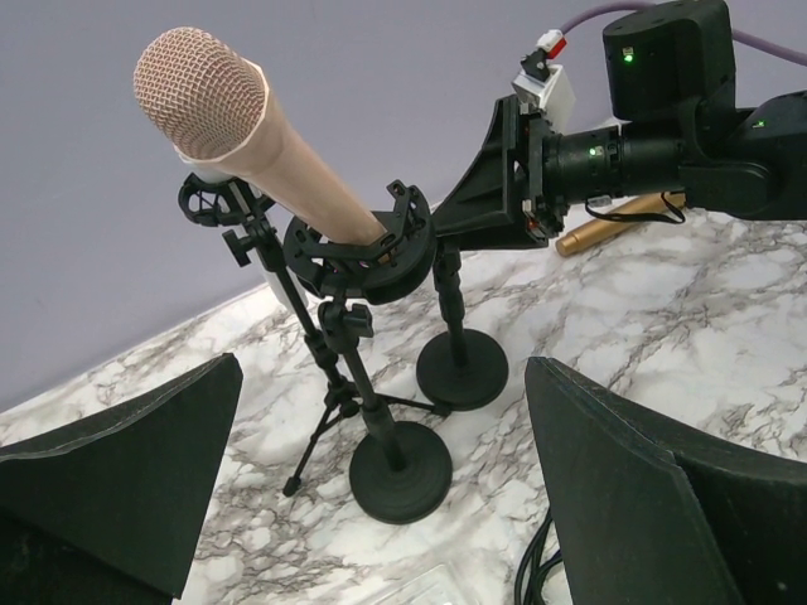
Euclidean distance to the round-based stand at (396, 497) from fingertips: 388 mm
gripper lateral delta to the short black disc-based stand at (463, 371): 73 mm to the right
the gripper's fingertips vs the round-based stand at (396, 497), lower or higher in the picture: higher
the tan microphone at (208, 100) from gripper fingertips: 125 mm
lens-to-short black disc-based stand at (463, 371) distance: 579 mm
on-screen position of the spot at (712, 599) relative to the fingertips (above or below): below
